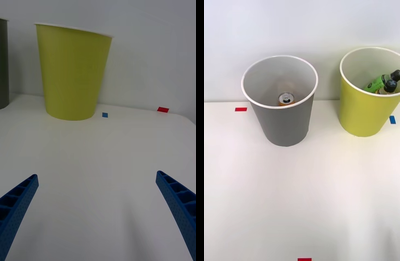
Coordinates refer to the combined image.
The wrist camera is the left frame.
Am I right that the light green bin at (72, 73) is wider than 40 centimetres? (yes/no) No.
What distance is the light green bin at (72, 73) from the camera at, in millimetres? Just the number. 388
